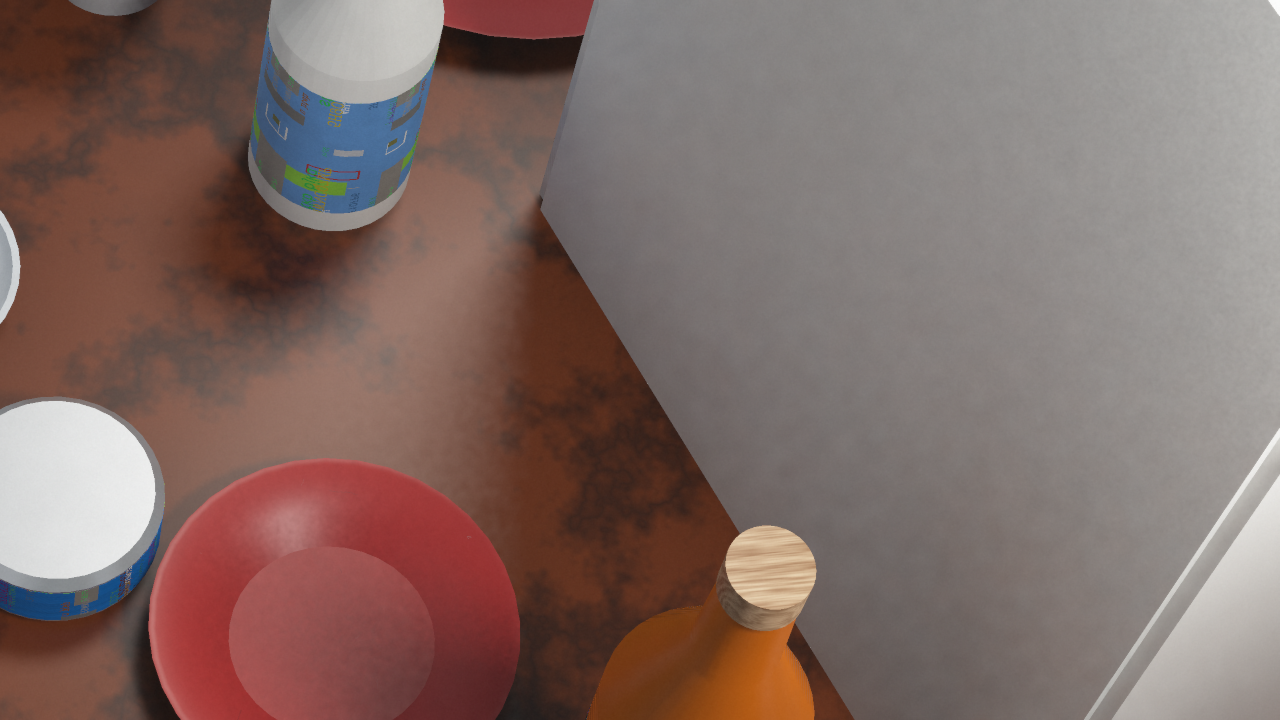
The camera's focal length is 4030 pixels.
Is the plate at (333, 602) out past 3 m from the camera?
No
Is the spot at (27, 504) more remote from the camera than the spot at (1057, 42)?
Yes
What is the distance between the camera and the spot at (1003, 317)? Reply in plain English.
Relative to the camera, the spot at (1003, 317) sits at a depth of 1.37 m.
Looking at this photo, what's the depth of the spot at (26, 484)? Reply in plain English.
The distance from the camera to the spot at (26, 484) is 1.57 m.
